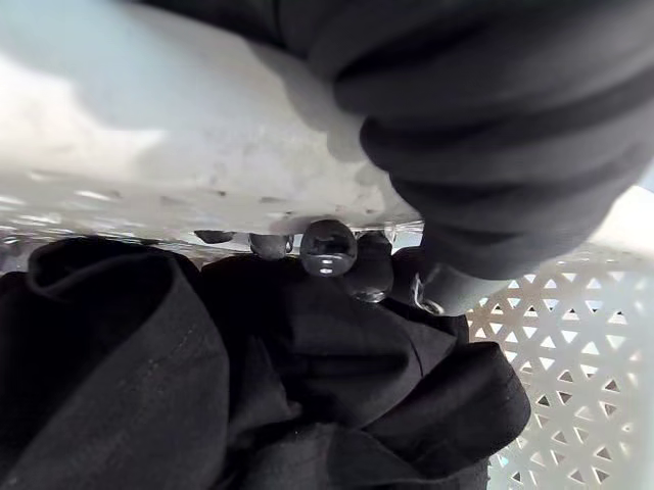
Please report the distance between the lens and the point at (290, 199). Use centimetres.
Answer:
7.1
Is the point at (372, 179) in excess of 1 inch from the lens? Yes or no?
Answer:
yes
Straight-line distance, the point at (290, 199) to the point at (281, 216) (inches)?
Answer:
0.4
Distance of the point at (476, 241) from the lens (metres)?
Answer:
0.063
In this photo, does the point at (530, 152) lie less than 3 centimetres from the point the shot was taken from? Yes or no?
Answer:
no
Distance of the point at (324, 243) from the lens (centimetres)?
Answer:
8.1
